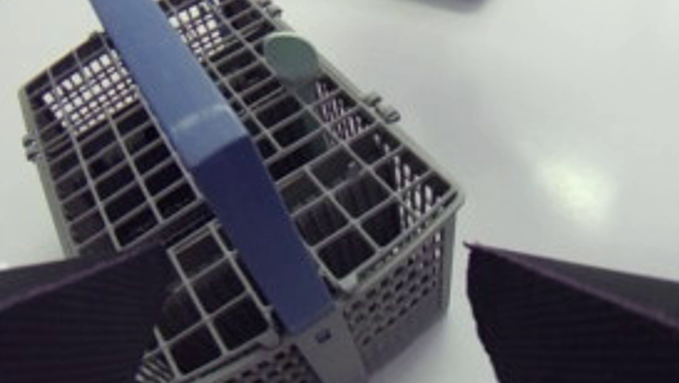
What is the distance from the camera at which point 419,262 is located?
0.740 feet

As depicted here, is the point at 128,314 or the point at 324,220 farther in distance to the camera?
the point at 324,220

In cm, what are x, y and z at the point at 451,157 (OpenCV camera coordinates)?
(7.3, -2.1, 36.5)

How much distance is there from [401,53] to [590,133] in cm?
15.7

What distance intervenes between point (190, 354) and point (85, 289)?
0.452 ft

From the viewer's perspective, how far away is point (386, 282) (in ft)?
0.72

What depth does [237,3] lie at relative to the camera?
29.7cm

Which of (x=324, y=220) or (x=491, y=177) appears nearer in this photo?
(x=324, y=220)

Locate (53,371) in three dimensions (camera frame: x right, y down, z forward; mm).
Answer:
(-36, 25, 64)

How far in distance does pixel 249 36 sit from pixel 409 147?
11.2 centimetres

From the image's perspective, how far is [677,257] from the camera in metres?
0.30

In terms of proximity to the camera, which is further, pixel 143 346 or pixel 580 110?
pixel 580 110

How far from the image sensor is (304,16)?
1.547 ft

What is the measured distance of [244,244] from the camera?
0.15m

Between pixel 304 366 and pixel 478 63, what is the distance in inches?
10.67

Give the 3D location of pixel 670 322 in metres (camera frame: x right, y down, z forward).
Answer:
(0.036, 0.015, 0.054)

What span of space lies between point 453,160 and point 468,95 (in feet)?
0.19

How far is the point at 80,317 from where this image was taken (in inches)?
2.82

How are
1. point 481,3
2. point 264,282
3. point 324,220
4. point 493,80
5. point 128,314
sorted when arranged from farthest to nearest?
point 481,3 → point 493,80 → point 324,220 → point 264,282 → point 128,314

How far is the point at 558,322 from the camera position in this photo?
0.08 metres

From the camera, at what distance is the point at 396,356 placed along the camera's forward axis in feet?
0.98

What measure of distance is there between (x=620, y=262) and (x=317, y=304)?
0.21 m

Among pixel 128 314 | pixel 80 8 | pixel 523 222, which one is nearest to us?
pixel 128 314
